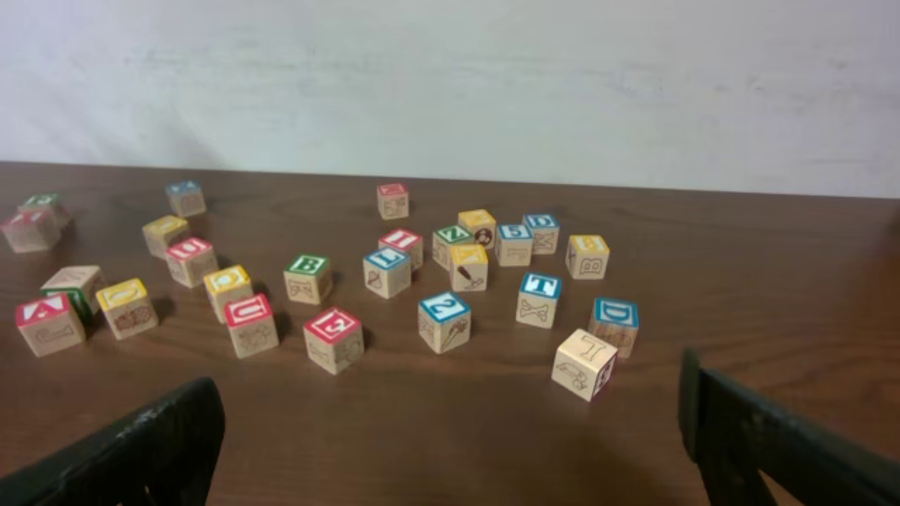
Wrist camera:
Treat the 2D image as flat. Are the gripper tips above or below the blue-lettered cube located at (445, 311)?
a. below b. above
a.
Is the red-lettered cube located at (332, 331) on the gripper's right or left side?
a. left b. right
a.
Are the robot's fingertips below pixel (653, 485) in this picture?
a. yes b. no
b.
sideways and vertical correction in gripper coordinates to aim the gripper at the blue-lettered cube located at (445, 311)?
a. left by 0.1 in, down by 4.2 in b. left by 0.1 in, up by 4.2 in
a.
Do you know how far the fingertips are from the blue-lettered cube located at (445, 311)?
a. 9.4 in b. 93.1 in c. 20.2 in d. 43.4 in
a.
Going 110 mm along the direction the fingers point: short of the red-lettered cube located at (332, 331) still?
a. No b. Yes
b.
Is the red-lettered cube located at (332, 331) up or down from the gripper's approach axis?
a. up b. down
b.
